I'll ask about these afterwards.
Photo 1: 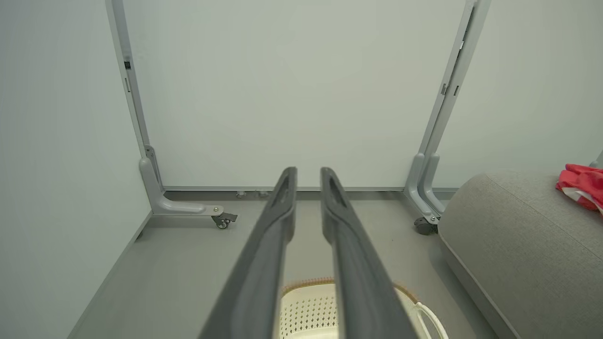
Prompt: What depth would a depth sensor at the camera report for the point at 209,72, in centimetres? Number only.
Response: 65.6

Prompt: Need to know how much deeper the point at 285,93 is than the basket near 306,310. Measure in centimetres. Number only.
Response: 23.1

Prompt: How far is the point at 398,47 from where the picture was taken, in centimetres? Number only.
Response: 69.3

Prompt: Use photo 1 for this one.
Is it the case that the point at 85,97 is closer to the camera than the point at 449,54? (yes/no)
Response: Yes.

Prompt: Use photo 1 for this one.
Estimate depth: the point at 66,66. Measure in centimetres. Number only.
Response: 37.2

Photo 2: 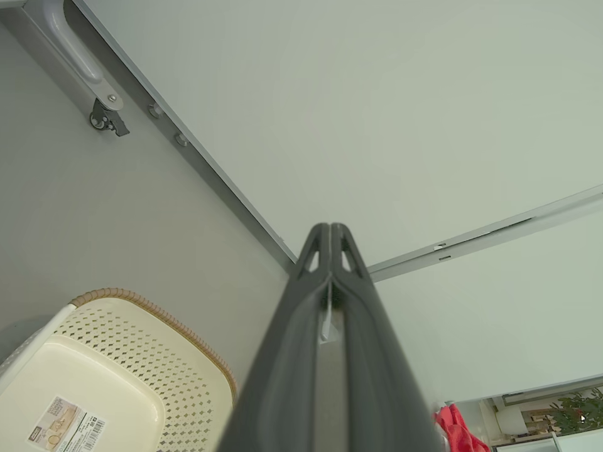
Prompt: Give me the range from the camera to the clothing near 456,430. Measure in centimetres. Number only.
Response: 56.2

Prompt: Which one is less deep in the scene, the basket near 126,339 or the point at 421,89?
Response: basket near 126,339

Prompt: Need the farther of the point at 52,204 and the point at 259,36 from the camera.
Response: point at 259,36

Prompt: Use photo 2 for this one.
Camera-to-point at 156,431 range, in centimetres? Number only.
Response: 50.0

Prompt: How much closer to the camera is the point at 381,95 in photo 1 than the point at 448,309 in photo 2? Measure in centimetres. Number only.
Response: 26.2

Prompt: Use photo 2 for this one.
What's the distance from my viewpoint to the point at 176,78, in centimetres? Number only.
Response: 66.0

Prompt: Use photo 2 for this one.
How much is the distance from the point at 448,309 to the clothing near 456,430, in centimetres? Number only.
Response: 51.3

